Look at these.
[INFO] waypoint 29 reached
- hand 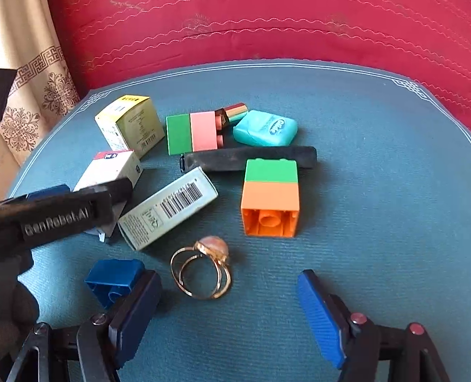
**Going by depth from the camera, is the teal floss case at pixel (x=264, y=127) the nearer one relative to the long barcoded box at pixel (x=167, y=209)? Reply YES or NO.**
NO

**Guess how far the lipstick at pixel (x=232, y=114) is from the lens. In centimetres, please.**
about 20.4 cm

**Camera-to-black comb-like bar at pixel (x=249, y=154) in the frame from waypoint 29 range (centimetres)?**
about 15.3 cm

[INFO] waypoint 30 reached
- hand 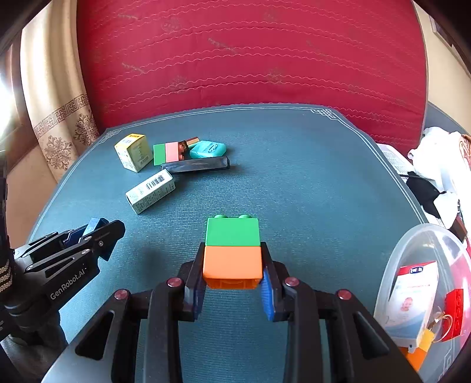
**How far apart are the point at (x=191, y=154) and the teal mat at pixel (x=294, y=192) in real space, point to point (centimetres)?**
about 16.4 cm

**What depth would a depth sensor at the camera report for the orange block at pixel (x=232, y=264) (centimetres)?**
about 9.1 cm

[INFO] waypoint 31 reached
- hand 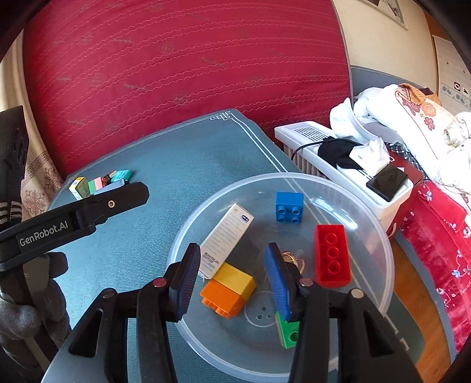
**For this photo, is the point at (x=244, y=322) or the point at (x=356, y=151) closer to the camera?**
the point at (x=244, y=322)

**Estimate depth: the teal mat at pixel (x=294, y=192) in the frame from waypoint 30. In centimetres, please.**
about 21.6 cm

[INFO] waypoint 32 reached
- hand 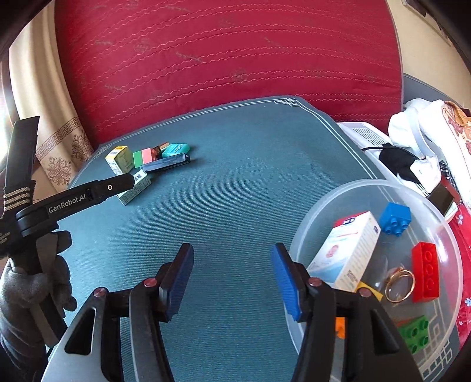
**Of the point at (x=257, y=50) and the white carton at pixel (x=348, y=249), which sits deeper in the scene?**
the point at (x=257, y=50)

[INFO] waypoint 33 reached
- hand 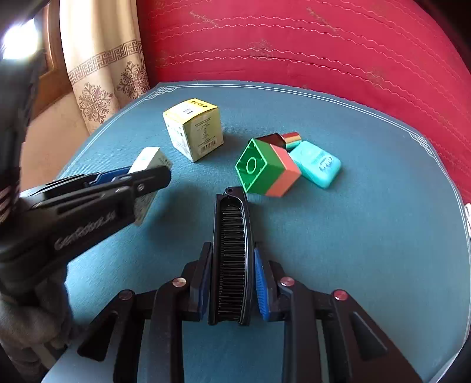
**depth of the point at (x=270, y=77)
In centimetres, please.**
about 38.6 cm

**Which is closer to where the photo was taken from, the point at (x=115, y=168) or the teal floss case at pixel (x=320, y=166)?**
the teal floss case at pixel (x=320, y=166)

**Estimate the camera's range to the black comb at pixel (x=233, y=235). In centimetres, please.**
about 11.9 cm

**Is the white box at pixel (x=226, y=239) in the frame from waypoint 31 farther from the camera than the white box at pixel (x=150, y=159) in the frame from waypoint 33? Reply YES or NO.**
YES

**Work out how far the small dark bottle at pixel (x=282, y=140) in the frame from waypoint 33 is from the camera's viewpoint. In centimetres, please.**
about 17.4 cm

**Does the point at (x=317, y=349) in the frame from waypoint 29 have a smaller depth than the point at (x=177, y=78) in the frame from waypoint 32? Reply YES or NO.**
YES

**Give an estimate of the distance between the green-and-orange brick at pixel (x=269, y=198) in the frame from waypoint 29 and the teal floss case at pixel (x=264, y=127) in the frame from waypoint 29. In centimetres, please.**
about 8.8 cm

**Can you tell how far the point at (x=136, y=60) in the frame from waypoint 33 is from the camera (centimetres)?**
about 35.1 cm

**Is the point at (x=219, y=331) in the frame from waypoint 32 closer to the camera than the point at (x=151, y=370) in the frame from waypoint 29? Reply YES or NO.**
NO

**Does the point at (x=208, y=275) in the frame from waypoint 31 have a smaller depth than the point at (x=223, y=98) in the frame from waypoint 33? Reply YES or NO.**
YES

